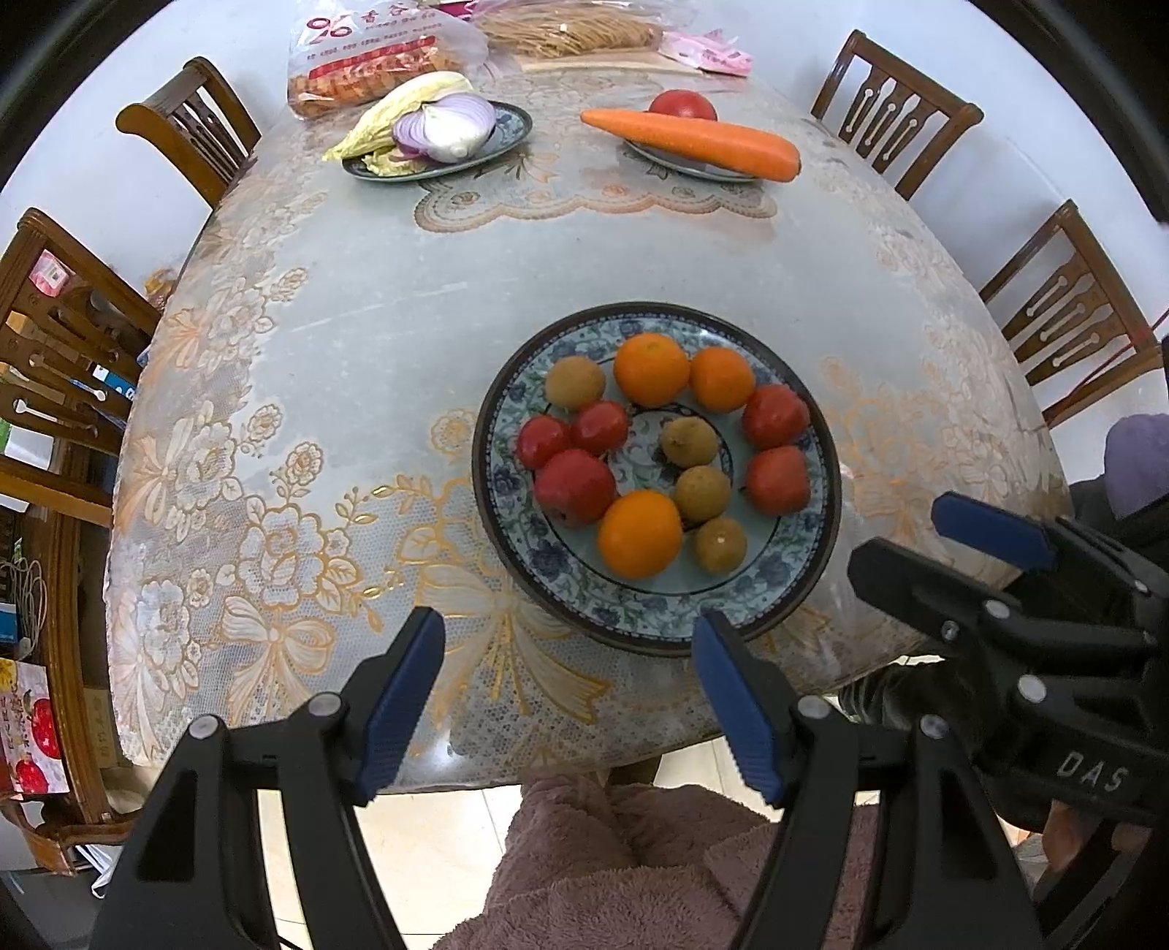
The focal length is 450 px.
how wide would u say the tomato at x=598, y=430 is
27 mm.
Which of the two, the carrot or the blue patterned plate at x=513, y=123, is further from the camera?
a) the blue patterned plate
b) the carrot
a) the blue patterned plate
What's the camera depth reading for the blue-patterned plate at x=554, y=562?
a) 97 mm
b) 188 mm
c) 50 mm
b) 188 mm
